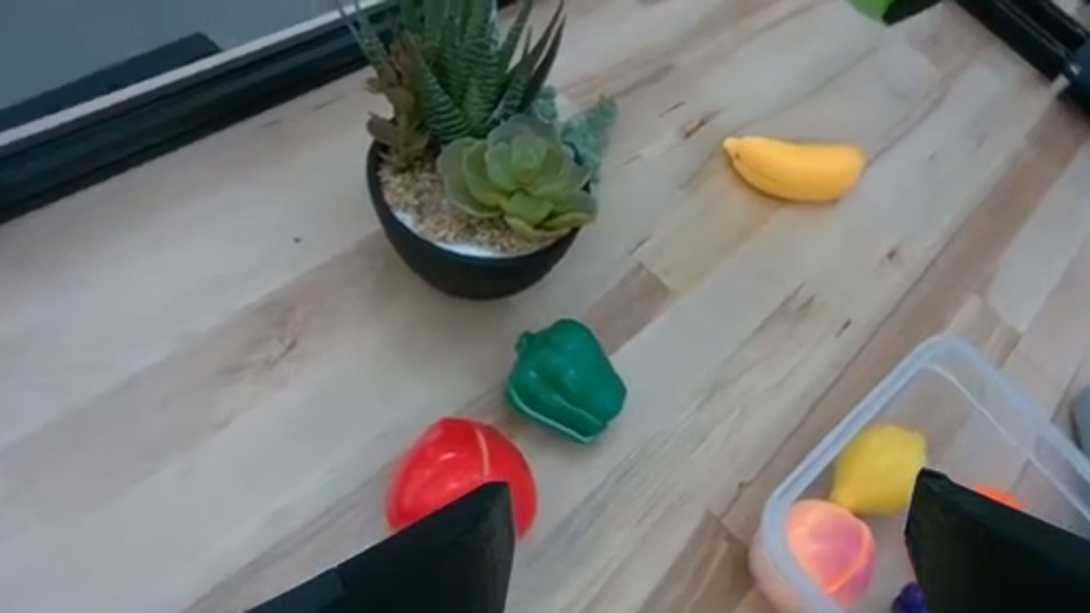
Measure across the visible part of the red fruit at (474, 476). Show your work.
True size ≈ 5.4 cm
Edges: (395, 471), (532, 481)
Apparent size = sqrt((532 - 395)^2 + (481 - 471)^2) = 137 px
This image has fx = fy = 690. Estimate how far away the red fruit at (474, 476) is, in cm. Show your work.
Distance from the camera = focal length * true size / apparent size = 690 * 5.4 / 137 = 27.2 cm
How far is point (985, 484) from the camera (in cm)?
40.3
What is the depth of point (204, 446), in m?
0.288
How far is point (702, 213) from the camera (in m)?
0.429
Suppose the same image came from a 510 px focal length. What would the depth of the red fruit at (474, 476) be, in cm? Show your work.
Distance from the camera = focal length * true size / apparent size = 510 * 5.4 / 137 = 20.1 cm
